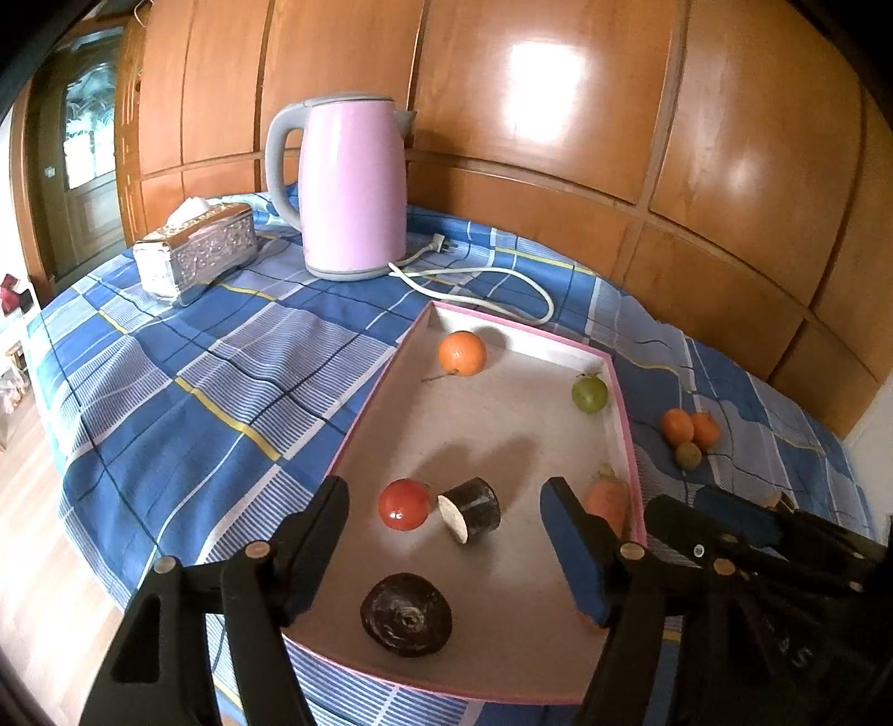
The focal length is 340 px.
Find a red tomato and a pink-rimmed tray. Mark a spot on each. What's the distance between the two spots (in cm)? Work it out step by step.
Red tomato: at (404, 502), depth: about 17.7 cm
Pink-rimmed tray: at (507, 424), depth: about 26.3 cm
Gap in the image plane: about 7.8 cm
Depth gap = 26.3 - 17.7 = 8.6 cm
Straight-line distance = sqrt(gap in the image plane^2 + depth gap^2) = sqrt(7.8^2 + 8.6^2) = 11.6 cm
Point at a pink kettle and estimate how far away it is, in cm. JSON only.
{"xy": [351, 167], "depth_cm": 32.8}
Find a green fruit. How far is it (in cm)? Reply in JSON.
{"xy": [590, 391], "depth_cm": 27.3}
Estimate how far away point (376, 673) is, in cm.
11.0
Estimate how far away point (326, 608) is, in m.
0.145
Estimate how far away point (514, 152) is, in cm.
42.3
